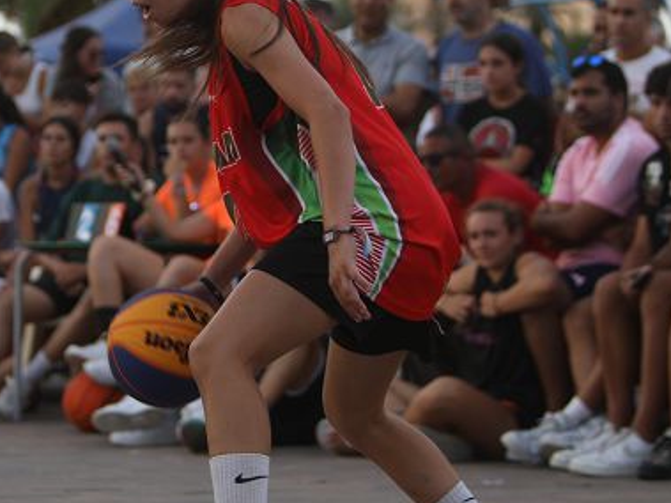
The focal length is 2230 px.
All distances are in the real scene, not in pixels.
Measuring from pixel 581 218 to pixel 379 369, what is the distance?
5.26 m

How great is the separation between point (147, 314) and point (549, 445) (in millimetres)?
4890

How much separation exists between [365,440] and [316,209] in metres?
0.70

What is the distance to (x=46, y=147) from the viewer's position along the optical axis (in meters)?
14.0

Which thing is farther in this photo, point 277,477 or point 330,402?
point 277,477

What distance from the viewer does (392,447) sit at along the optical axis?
19.6 feet

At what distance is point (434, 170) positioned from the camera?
11.4 m

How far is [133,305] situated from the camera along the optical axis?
6.18 metres

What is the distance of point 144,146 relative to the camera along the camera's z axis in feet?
46.7

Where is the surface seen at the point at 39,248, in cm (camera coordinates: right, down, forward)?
(-170, -1, 1283)

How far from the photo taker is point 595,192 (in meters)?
11.0

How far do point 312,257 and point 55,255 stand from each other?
320 inches

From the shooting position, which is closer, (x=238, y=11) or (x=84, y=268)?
(x=238, y=11)

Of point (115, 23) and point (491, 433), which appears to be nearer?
point (491, 433)

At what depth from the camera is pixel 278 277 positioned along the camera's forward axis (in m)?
5.59

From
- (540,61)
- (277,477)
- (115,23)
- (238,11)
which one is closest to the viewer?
(238,11)

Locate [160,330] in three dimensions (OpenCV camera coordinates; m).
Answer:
(-0.47, 0.21, 6.01)

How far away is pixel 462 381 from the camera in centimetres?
1099

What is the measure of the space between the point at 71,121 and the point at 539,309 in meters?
4.33

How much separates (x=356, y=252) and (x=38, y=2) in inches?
918

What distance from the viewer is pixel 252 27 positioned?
547 centimetres

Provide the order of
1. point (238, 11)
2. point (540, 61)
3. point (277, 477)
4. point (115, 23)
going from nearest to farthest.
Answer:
point (238, 11) < point (277, 477) < point (540, 61) < point (115, 23)

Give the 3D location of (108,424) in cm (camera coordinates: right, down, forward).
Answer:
(-121, 93, 1199)
